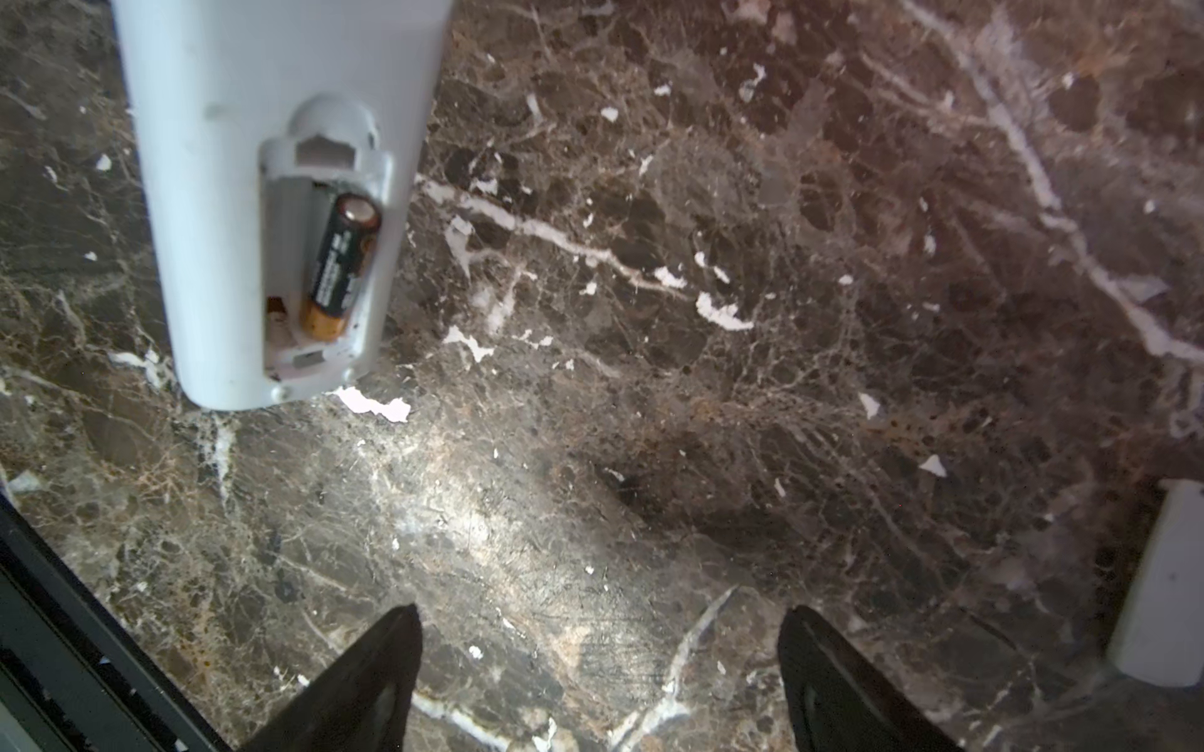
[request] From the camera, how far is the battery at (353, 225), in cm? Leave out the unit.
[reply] 9.7
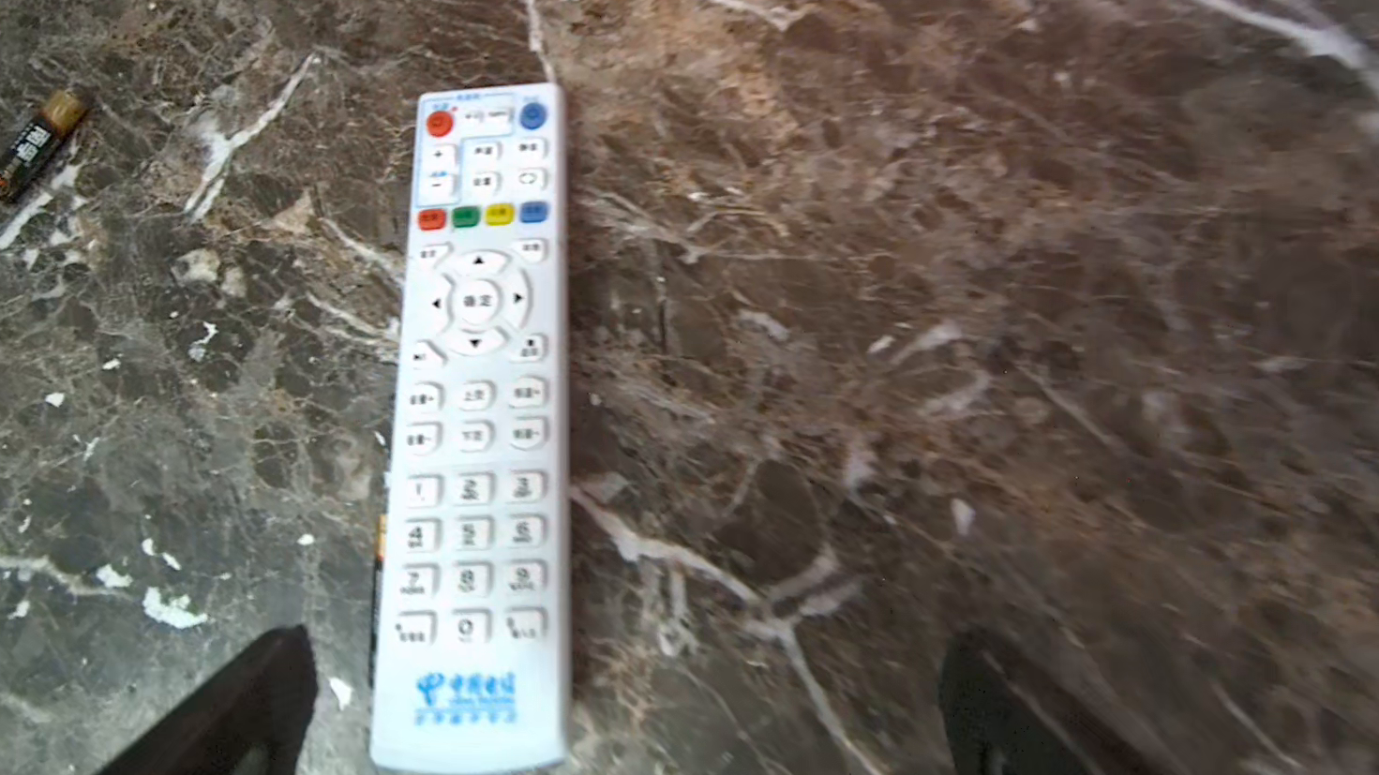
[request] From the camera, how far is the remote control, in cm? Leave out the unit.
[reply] 16.3
